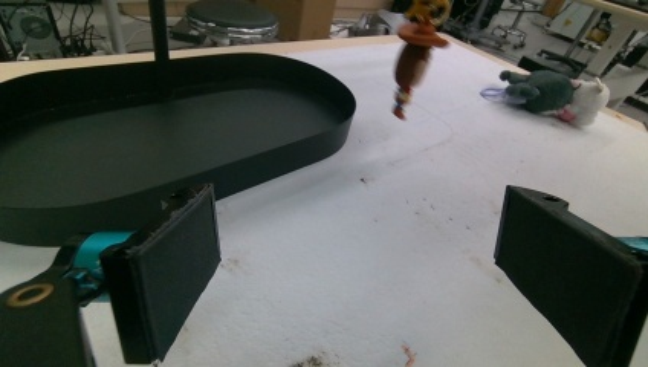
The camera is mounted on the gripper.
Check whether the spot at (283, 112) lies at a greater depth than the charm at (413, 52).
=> Yep
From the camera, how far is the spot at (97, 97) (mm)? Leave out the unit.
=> 281
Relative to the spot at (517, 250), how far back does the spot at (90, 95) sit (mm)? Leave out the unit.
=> 193
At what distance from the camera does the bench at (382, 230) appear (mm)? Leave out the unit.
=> 240
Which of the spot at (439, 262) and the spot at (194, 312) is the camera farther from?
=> spot at (439, 262)
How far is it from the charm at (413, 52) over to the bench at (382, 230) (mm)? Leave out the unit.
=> 133
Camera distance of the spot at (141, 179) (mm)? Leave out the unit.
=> 228
